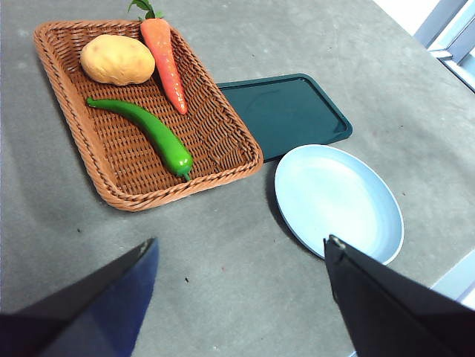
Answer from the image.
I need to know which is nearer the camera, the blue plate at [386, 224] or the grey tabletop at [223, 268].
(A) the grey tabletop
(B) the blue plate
A
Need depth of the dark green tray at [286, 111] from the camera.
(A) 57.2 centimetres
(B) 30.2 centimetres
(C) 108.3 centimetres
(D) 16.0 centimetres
A
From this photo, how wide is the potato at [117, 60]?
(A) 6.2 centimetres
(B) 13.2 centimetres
A
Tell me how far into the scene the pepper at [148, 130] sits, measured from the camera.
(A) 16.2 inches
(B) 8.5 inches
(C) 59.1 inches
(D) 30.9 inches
A
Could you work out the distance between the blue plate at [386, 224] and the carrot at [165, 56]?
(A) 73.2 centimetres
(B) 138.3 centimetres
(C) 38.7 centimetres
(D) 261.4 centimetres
C
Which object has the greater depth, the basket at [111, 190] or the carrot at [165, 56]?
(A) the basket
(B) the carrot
B
